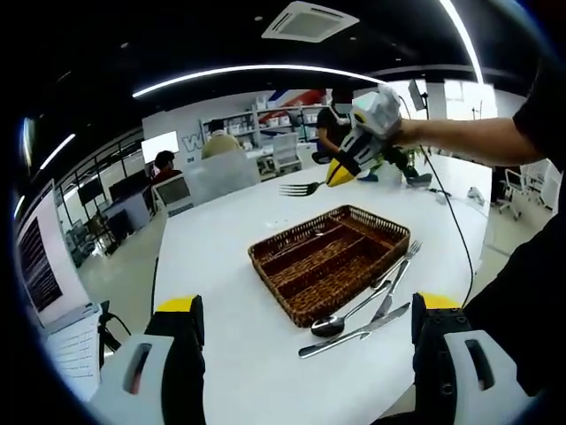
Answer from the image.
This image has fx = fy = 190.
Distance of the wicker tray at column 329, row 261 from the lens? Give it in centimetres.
40.2 cm
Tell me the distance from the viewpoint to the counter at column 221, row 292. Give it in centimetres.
39.1 cm
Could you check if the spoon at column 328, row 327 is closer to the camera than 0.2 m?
no
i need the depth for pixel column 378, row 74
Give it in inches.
153.7 in
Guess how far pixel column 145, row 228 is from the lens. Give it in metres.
3.072 m
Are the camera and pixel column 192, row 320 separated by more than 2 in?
yes
